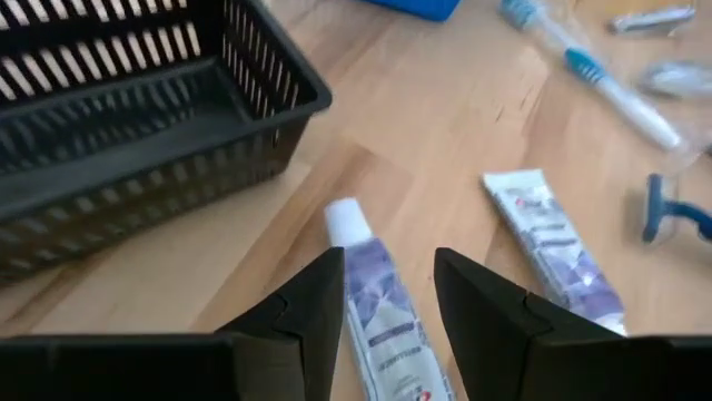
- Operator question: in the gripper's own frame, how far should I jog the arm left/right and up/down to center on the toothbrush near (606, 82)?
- 16 cm right; 5 cm up
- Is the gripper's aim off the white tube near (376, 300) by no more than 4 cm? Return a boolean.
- True
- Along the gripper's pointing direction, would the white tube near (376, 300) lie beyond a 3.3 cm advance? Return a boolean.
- False
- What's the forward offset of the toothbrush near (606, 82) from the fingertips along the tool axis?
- 16 cm
